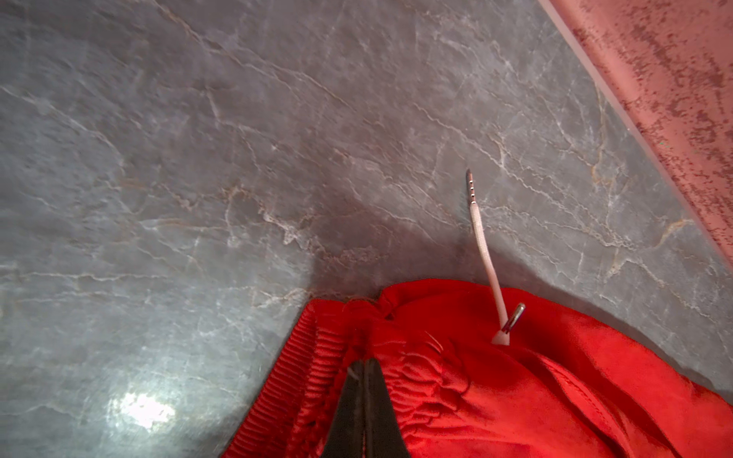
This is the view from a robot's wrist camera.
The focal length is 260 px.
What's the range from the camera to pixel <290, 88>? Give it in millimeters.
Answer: The camera is 128 millimeters from pixel <290, 88>.
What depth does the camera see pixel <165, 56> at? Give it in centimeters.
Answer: It's about 11.2 centimeters away.
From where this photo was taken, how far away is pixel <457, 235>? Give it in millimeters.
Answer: 161 millimeters, roughly.
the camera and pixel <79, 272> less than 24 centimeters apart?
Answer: yes
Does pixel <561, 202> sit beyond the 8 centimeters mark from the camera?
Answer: yes
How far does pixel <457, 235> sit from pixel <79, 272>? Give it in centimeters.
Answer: About 18.6 centimeters apart.
